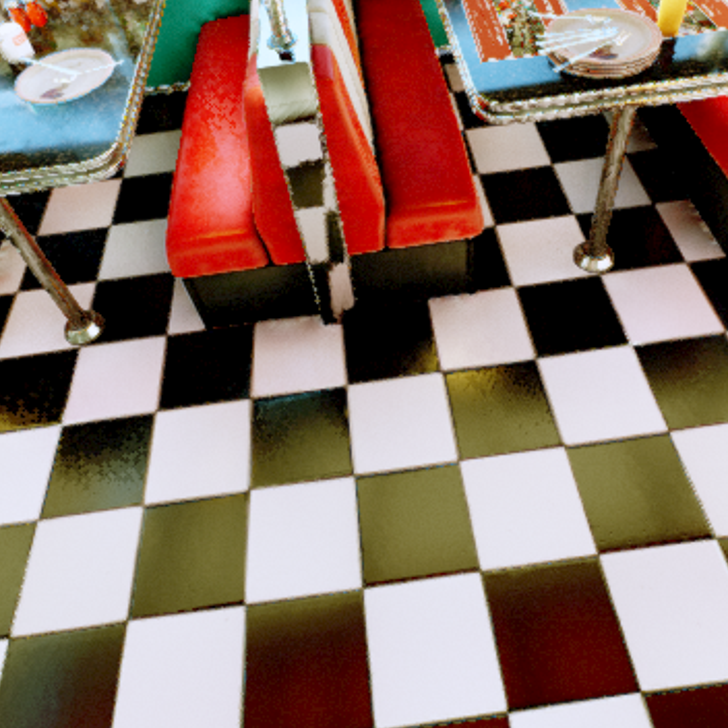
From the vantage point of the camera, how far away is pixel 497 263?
2567 millimetres

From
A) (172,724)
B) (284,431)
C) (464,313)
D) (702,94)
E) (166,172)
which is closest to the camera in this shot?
(702,94)

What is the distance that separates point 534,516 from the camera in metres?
2.02

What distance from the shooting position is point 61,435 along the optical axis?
7.76 feet

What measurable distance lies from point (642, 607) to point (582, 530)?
237 mm

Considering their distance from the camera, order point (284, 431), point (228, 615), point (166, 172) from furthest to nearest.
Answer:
1. point (166, 172)
2. point (284, 431)
3. point (228, 615)

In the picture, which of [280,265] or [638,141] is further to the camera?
[638,141]

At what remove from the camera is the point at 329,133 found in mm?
1831

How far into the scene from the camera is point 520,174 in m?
2.84

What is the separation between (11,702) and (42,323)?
132cm

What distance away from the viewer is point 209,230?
2.19m

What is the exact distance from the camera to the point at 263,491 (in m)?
2.16

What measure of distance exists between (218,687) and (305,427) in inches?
30.0

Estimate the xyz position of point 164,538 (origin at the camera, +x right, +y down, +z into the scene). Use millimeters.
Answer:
(-601, 509, 2121)

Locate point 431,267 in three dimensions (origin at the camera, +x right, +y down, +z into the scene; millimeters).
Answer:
(245, -359, 2363)

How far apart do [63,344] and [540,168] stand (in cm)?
211

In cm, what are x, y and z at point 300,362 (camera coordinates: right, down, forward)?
(-22, -2, 242)

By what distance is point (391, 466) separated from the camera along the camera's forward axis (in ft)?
7.09

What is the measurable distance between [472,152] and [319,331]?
1190mm

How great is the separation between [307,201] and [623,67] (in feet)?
3.18

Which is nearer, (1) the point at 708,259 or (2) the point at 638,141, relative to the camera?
(1) the point at 708,259

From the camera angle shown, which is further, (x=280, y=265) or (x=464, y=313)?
(x=464, y=313)

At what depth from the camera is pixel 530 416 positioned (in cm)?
220
